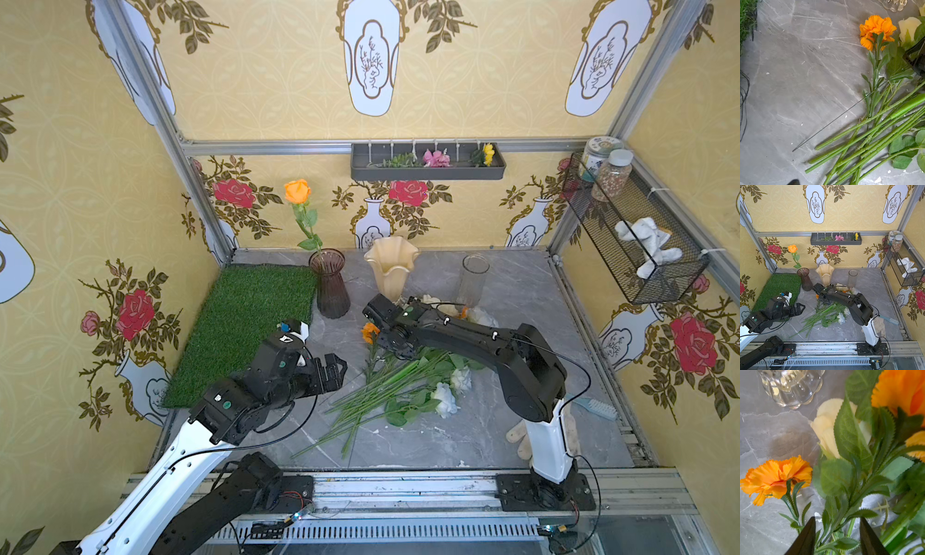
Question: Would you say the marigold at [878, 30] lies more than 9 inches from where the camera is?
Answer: Yep.

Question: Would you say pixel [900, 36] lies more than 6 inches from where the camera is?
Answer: Yep.

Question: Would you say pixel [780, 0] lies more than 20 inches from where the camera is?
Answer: Nope.

